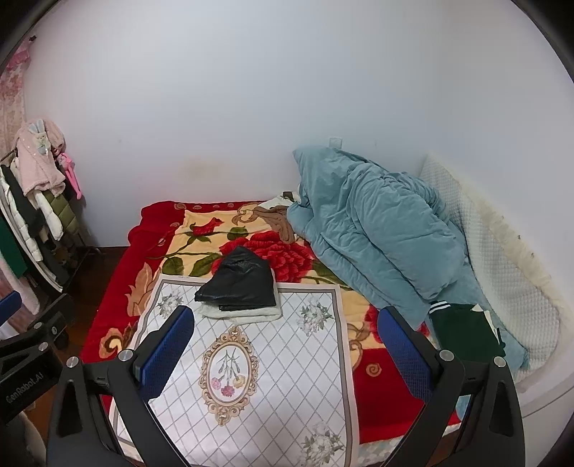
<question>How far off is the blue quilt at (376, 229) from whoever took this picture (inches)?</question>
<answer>roughly 33.6 inches</answer>
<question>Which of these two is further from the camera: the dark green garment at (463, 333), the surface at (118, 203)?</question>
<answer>the surface at (118, 203)</answer>
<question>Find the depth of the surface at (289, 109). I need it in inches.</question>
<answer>roughly 42.9 inches</answer>
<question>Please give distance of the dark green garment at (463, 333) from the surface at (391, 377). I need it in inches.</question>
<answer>roughly 14.7 inches</answer>
